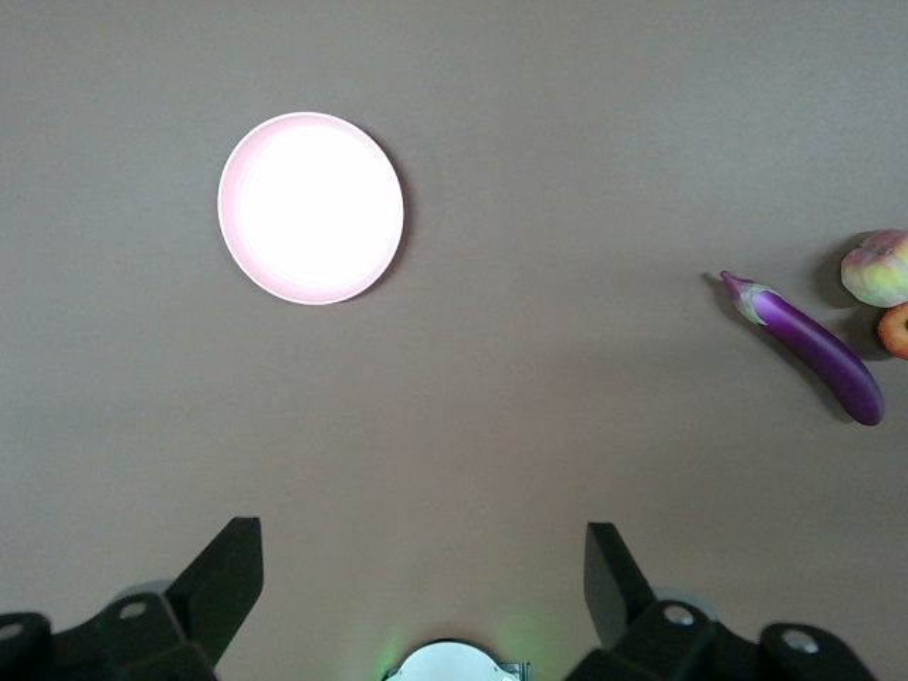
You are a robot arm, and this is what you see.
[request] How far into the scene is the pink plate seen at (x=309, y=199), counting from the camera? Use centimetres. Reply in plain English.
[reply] That's 59.3cm.
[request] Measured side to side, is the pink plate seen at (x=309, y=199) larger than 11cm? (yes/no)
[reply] Yes.
